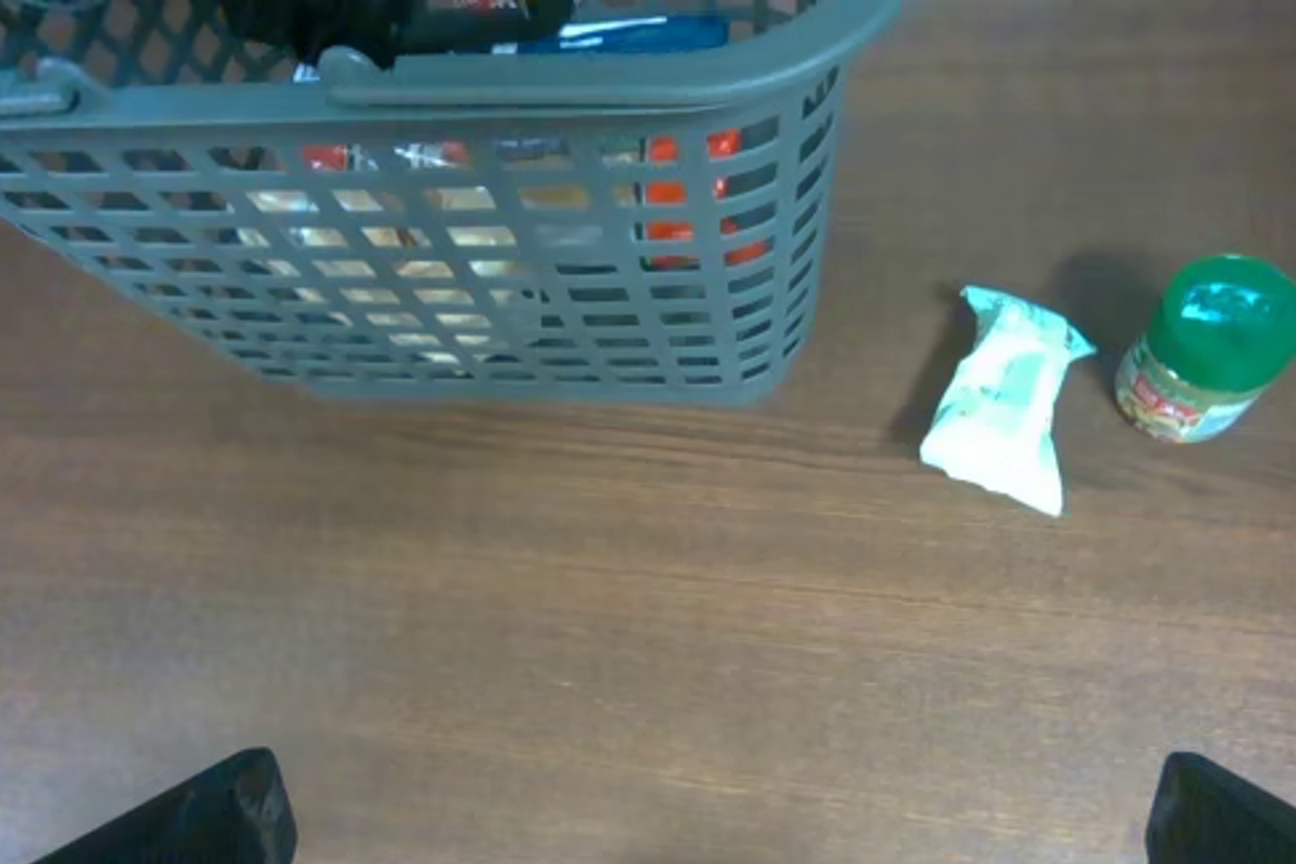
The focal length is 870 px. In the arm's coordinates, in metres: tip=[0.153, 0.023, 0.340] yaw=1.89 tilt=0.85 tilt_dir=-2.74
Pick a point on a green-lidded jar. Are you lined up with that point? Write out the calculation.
Green-lidded jar: at (1220, 345)
Going straight down, the gripper lands at: (795, 845)
Offset right in the image ≈ 0.207 m
Offset up in the image ≈ 0.216 m
Image right, in the arm's axes = (cos(yaw), sin(yaw)) = (cos(1.89), sin(1.89)) = (-0.314, 0.949)
Image up, in the arm's axes = (-sin(yaw), cos(yaw)) = (-0.949, -0.314)
Move = offset right · image right + offset up · image up = 0.207 · (-0.314, 0.949) + 0.216 · (-0.949, -0.314) = (-0.270, 0.129) m
Goal = tip + move = (0.153, 0.023) + (-0.270, 0.129) = (-0.117, 0.152) m
Distance to move = √((-0.270)² + 0.129²) = 0.299 m
Lined up (within 0.02 m)? 0.299 ≥ 0.02, so no
